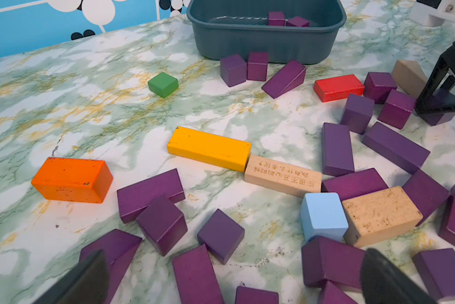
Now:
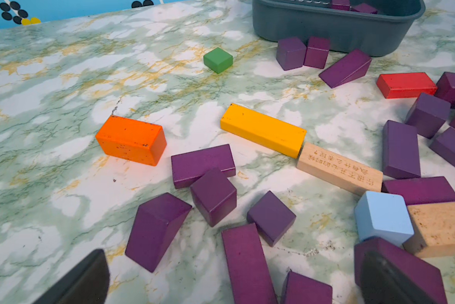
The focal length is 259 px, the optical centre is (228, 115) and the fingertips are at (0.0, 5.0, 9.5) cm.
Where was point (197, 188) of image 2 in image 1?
[143, 220]
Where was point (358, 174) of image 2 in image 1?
[300, 178]
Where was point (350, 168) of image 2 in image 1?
[292, 174]
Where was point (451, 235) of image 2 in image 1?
[379, 222]
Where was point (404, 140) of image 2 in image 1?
[339, 140]
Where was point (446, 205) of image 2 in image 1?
[375, 194]
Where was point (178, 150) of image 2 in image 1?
[125, 183]
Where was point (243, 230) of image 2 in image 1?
[194, 254]
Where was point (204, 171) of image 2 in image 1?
[150, 201]
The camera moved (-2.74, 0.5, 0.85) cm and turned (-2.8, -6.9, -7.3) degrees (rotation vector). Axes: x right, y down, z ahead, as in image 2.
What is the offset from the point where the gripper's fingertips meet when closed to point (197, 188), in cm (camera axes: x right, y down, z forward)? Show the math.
Match in image 1: (143, 220)
Lens distortion: small
Without the rotation = (143, 220) rotated by (2.8, 6.9, 7.3) degrees = (166, 193)
Shift in x = 166 - 197 = -31 px
Pixels from centre = 166 - 228 = -62 px
Depth = (focal length * move right - pixels from centre * move ahead) / shift = (259 * (-2.74) - (-62) * 0.85) / (-31) = (-709.66 - (-52.7)) / (-31) = -656.96 / (-31) = 21.2 cm
Right of the camera: about -2.5 cm
Down from the camera: about 5.6 cm
From the fingertips = (right, down, depth) - fingertips = (-2.5, 5.6, 21.2) - (0.0, 5.0, 9.5) = (-2.5, 0.6, 11.7) cm
Would the fingertips close on that exact spot? no
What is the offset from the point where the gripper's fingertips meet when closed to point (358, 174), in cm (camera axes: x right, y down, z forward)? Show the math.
Match in image 1: (300, 178)
Lens distortion: small
Without the rotation = (300, 178) rotated by (2.8, 6.9, 7.3) degrees = (326, 178)
Shift in x = 326 - 358 = -32 px
Pixels from centre = 326 - 228 = 98 px
Depth = (focal length * move right - pixels from centre * move ahead) / shift = (259 * (-2.74) - 98 * 0.85) / (-32) = (-709.66 - 83.3) / (-32) = -792.96 / (-32) = 24.8 cm
Right of the camera: about 12.4 cm
Down from the camera: about 5.3 cm
From the fingertips = (right, down, depth) - fingertips = (12.4, 5.3, 24.8) - (0.0, 5.0, 9.5) = (12.4, 0.3, 15.3) cm
Would the fingertips close on that exact spot? no
